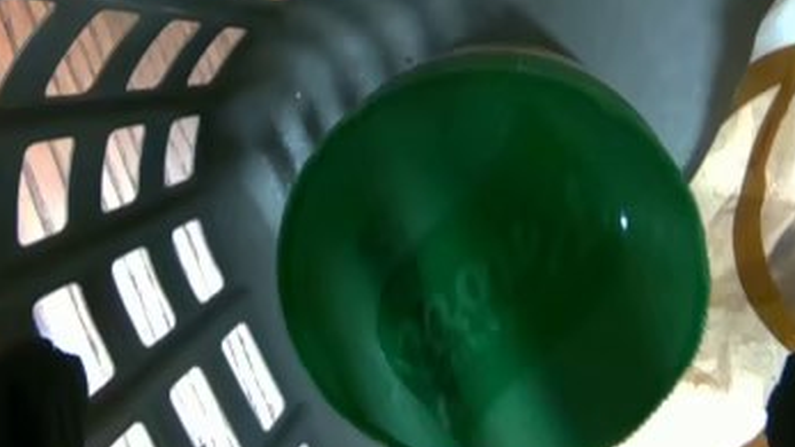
Q: Teleop check — nudging the hand 1 cm forward, would it still be short of the green-topped container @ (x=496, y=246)?
A: Yes.
Q: Left of the end effector or right of it, where's the green-topped container?
A: Right!
